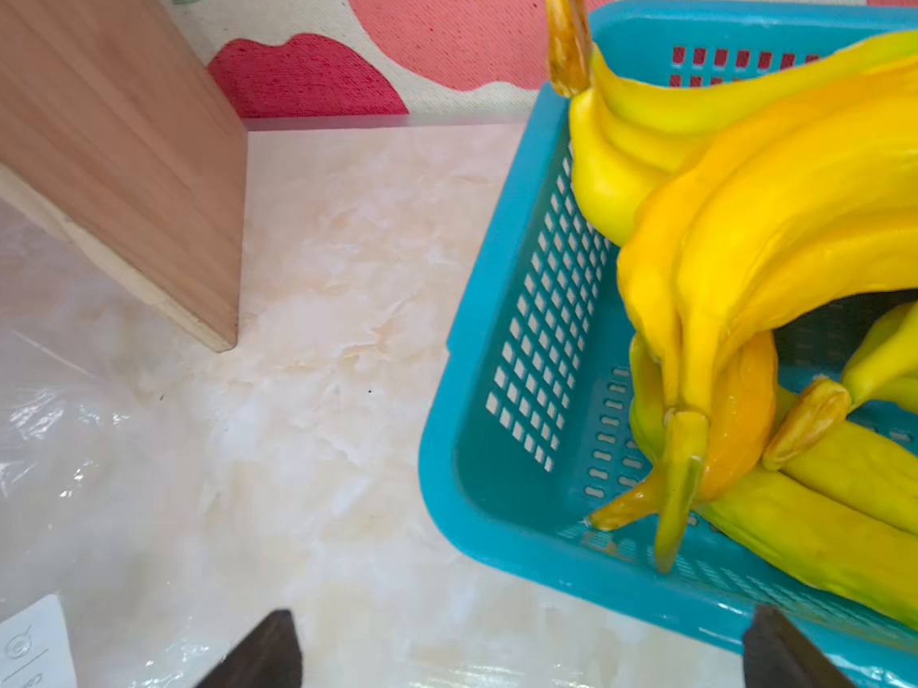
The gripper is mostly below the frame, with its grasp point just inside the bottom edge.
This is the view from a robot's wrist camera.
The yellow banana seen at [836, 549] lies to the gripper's right.
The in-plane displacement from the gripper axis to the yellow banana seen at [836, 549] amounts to 12 cm to the right and 8 cm down.
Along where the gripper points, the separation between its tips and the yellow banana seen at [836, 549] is 9 cm.
